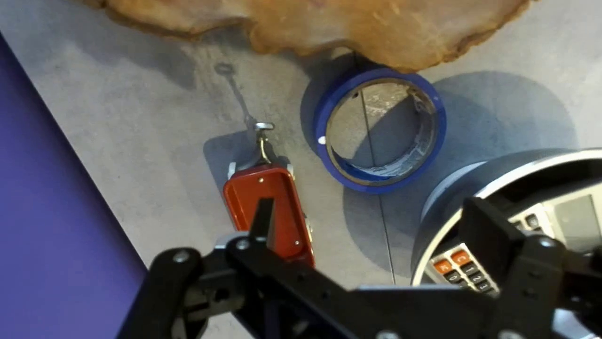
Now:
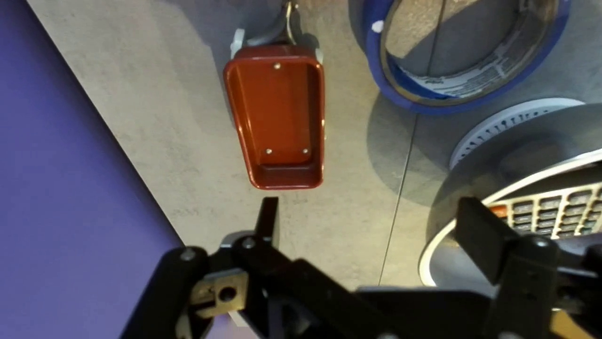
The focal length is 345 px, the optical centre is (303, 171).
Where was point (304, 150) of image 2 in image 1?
[296, 242]
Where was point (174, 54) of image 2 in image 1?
[189, 189]
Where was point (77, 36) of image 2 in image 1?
[121, 191]
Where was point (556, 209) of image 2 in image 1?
hidden
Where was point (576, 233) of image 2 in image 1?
hidden
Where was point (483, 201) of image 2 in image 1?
[433, 244]
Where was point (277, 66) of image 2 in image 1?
[261, 180]
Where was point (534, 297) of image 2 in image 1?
on the gripper
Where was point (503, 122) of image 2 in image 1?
[446, 189]
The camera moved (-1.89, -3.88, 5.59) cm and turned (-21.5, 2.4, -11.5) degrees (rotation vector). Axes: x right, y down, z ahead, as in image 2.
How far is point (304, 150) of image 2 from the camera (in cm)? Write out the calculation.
Match in image 1: (296, 242)
Lens distortion: small
Corrected for the turn = (296, 242) rotated by (21.5, -2.4, 11.5) degrees = (281, 108)
Shift in y = 108 - 150 = -42 px
Pixels from centre = 108 - 171 = -63 px
Depth = (focal length × move down - pixels from centre × move ahead) / shift = (345 × (-3.88) - (-63) × 5.59) / (-42) = (-1338.6 - (-352.17)) / (-42) = -986.43 / (-42) = 23.5 cm
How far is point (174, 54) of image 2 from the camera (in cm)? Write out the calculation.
Match in image 1: (189, 189)
Lens distortion: small
Corrected for the turn = (189, 189) rotated by (21.5, -2.4, 11.5) degrees = (177, 28)
Shift in y = 28 - 54 = -26 px
Pixels from centre = 28 - 171 = -143 px
Depth = (focal length × move down - pixels from centre × move ahead) / shift = (345 × (-3.88) - (-143) × 5.59) / (-26) = (-1338.6 - (-799.37)) / (-26) = -539.23 / (-26) = 20.7 cm
